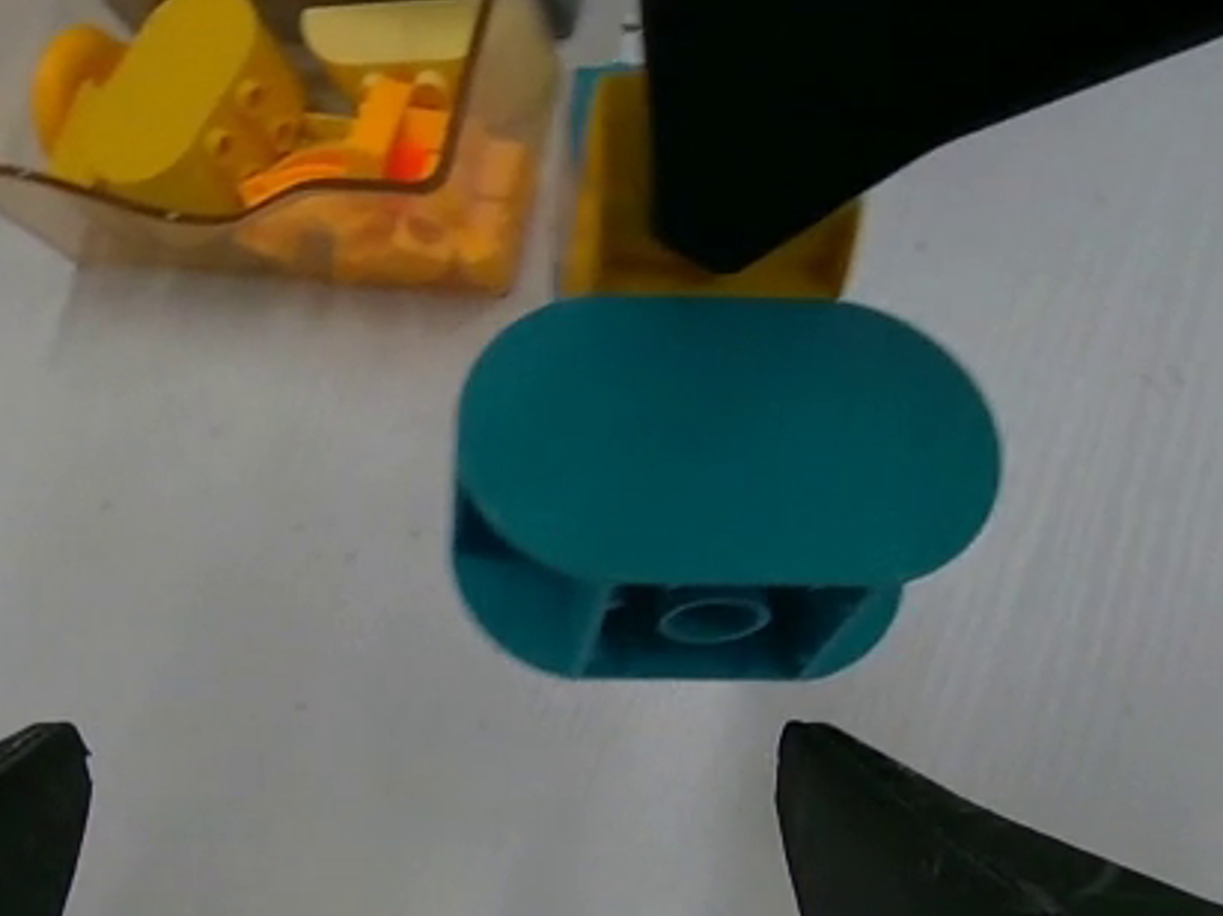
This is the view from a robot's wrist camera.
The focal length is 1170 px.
| the teal lego seen at (712,486) camera depth | 126 mm |
| the teal lego seen at (712,486) width (real) | 58 mm |
